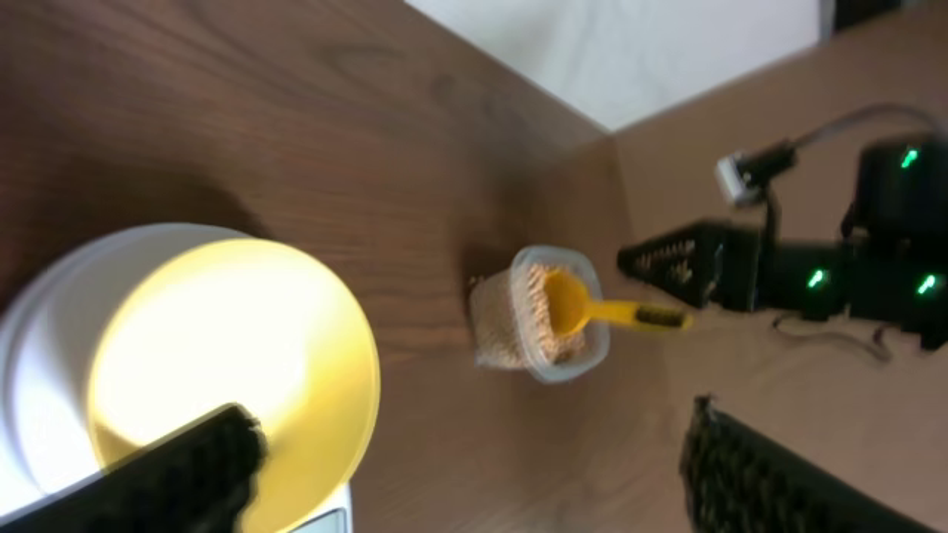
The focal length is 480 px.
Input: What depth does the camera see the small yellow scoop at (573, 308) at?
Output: 470 mm
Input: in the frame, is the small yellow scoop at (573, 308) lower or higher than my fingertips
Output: higher
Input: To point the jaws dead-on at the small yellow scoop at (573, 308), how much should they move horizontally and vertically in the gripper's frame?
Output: 94 mm to the right, then 171 mm down
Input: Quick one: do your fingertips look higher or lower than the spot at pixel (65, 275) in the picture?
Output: lower
